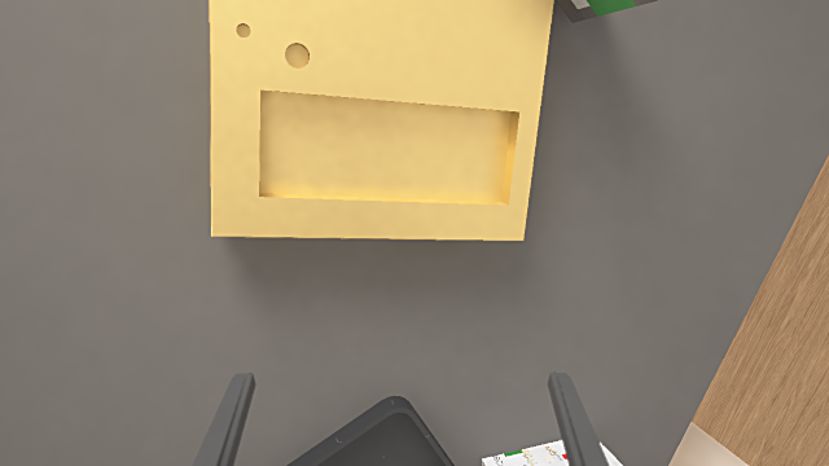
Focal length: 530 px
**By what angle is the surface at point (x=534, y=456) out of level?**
About 90°.

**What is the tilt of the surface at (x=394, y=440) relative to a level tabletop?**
About 0°.

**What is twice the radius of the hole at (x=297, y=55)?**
About 1.1 cm.

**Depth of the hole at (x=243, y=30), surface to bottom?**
About 0.5 cm.

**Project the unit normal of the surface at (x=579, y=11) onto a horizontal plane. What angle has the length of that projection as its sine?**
About 90°.

